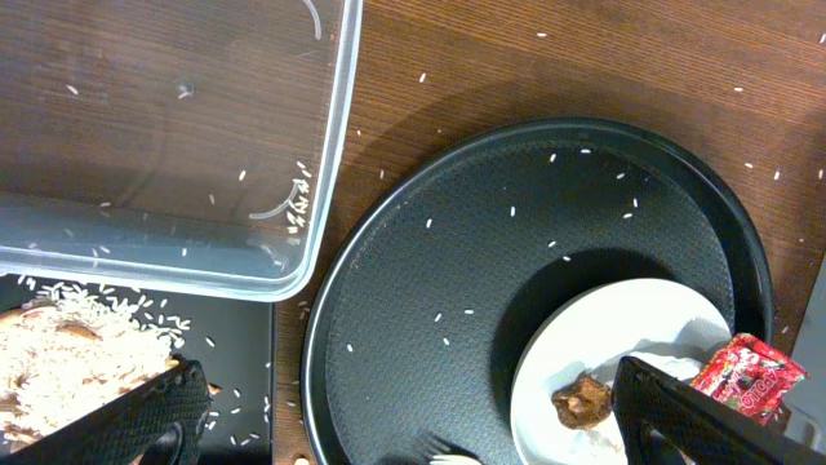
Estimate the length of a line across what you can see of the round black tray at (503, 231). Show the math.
Physical size ≈ 33.2 cm
Opposite edges: (304, 393), (725, 187)
Size in the image = sqrt((725 - 304)^2 + (393 - 187)^2) = 469 px
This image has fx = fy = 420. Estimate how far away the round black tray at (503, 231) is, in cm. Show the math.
Depth = focal length * physical size / size in the image = 420 * 33.2 / 469 = 29.7 cm
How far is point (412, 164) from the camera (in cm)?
28.5
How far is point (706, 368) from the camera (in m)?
0.319
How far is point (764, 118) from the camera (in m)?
0.320
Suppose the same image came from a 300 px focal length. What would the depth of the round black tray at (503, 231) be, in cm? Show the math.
Depth = focal length * physical size / size in the image = 300 * 33.2 / 469 = 21.2 cm
